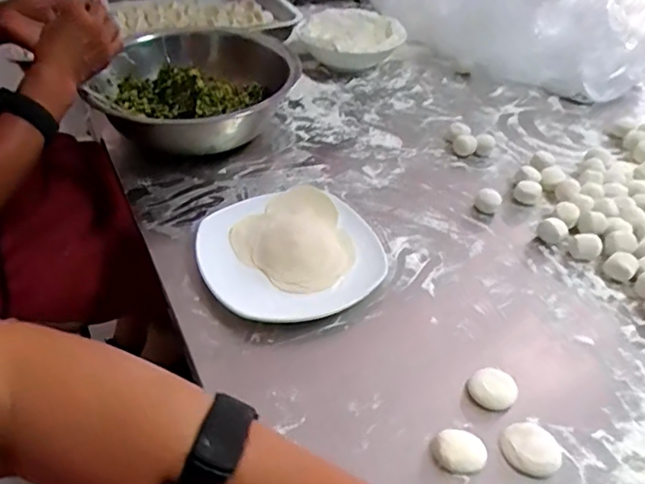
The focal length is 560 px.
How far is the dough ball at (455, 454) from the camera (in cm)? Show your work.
Opposite edges: (430, 451), (487, 451)
Physical size ≈ 4.2 cm
Size in the image = 487 - 430 = 57 px
Distance from the camera = focal length × physical size / size in the image = 560 × 4.2 / 57 = 41.3 cm
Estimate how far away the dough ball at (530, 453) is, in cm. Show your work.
Opposite edges: (500, 449), (561, 449)
Physical size ≈ 4.6 cm
Size in the image = 561 - 500 = 61 px
Distance from the camera = focal length × physical size / size in the image = 560 × 4.6 / 61 = 42.2 cm
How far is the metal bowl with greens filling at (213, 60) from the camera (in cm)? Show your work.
Opposite edges: (79, 92), (301, 75)
Physical size ≈ 30.1 cm
Size in the image = √((301 - 79)² + (92 - 75)²) = 223 px
Distance from the camera = focal length × physical size / size in the image = 560 × 30.1 / 223 = 75.6 cm
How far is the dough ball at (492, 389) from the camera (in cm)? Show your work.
Opposite edges: (466, 389), (518, 389)
Physical size ≈ 4.3 cm
Size in the image = 518 - 466 = 52 px
Distance from the camera = focal length × physical size / size in the image = 560 × 4.3 / 52 = 46.3 cm
